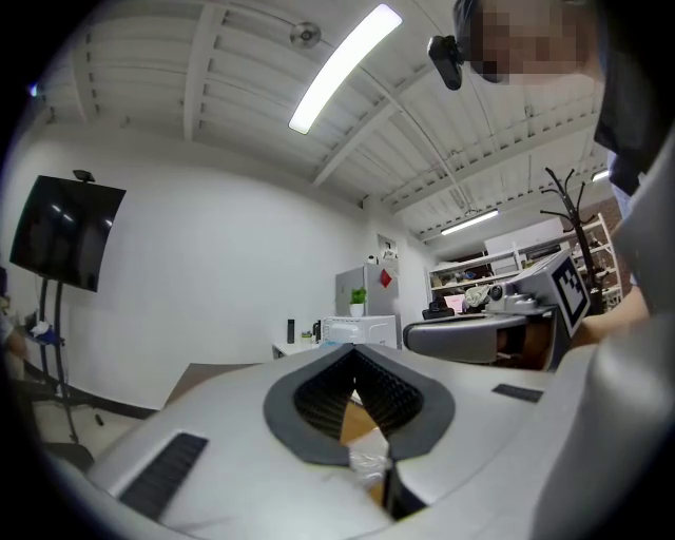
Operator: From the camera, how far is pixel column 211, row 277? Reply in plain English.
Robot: The distance between the lens and pixel column 211, row 277 is 41.5 inches.
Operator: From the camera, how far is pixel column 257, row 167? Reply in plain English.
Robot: The distance between the lens and pixel column 257, row 167 is 58.8 inches.
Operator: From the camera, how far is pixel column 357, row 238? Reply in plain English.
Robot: The distance between the lens and pixel column 357, row 238 is 88.2 inches.
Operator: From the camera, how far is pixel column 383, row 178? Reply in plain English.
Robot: The distance between the lens and pixel column 383, row 178 is 83.7 inches.
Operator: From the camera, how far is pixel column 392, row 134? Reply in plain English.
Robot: The distance between the lens and pixel column 392, row 134 is 57.3 inches.
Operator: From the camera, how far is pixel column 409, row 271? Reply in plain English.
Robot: The distance between the lens and pixel column 409, row 271 is 106.7 inches.
